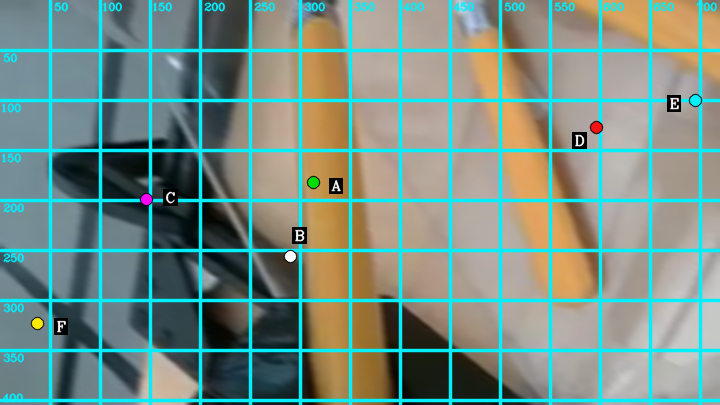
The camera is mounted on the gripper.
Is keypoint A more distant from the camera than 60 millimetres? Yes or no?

yes

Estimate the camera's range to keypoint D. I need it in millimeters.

roughly 253 millimetres

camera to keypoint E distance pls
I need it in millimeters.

roughly 235 millimetres

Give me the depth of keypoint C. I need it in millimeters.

roughly 355 millimetres

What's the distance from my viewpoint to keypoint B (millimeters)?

roughly 344 millimetres

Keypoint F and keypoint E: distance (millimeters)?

roughly 2251 millimetres

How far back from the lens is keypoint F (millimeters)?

roughly 2168 millimetres

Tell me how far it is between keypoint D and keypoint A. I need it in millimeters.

roughly 179 millimetres

